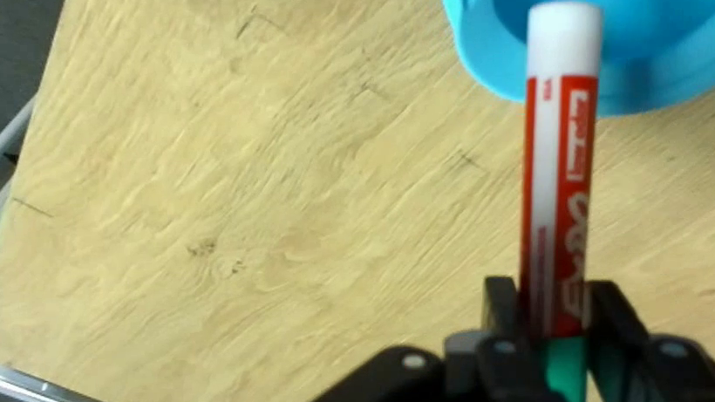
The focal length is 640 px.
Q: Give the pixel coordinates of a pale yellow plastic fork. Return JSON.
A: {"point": null}
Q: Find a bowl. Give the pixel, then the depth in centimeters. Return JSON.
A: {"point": [697, 77], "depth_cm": 19}
